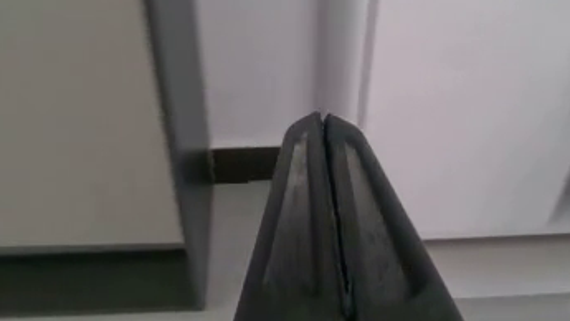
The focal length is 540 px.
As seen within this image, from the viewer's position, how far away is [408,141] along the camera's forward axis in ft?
1.44

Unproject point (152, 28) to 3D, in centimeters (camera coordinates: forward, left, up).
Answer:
(36.6, 9.0, 8.9)

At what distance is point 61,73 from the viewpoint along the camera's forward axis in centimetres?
37.9

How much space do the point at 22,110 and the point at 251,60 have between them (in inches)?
11.31

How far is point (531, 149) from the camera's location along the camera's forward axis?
454 mm

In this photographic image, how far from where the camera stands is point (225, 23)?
592mm

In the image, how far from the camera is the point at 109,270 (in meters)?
0.58

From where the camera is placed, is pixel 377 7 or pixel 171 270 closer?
pixel 377 7

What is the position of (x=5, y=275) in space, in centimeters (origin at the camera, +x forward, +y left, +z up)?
(57.7, 30.1, -12.4)

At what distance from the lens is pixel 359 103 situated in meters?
0.41

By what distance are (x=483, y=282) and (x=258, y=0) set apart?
387 millimetres

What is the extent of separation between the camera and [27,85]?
383 millimetres

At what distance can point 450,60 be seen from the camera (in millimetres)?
393

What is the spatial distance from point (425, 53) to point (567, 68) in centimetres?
11.3

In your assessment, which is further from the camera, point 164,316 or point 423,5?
point 164,316

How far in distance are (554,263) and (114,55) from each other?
50.8 cm

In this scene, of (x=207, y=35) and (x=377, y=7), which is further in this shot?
(x=207, y=35)

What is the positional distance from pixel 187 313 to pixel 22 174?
0.23 meters

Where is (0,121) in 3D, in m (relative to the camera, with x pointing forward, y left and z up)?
(0.401, 0.213, 0.029)

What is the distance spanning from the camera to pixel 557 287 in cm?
58.3

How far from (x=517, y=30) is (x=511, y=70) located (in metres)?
0.03
